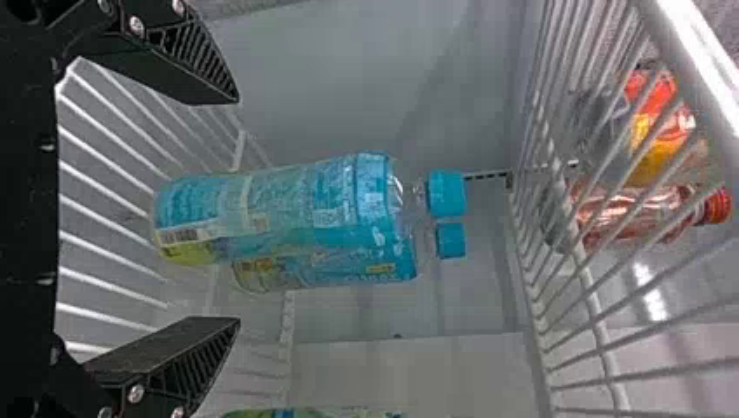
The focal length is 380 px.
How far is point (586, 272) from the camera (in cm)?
25.0
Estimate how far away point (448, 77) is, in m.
0.340
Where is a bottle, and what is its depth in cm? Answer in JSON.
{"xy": [326, 204], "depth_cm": 22.2}
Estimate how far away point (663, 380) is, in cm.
36.2
